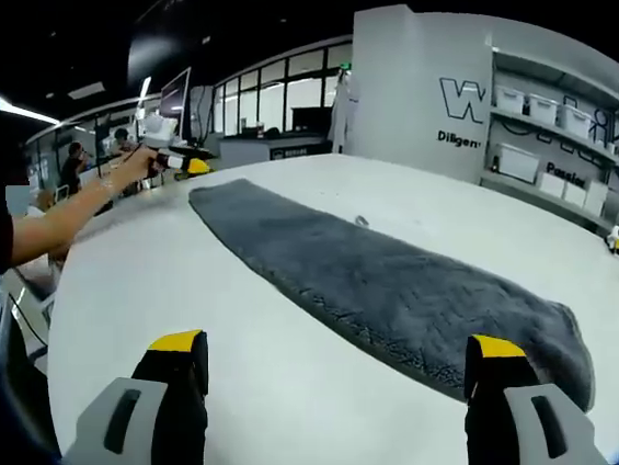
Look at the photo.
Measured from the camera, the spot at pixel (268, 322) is 20.1 centimeters away.
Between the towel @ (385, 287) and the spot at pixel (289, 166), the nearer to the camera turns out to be the towel @ (385, 287).
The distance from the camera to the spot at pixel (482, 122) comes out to 170.2 centimeters.
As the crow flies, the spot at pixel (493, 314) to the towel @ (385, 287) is 12.6 centimeters.
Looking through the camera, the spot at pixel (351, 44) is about 278.7 centimeters away.
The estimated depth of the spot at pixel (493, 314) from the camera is 17.4 centimeters.
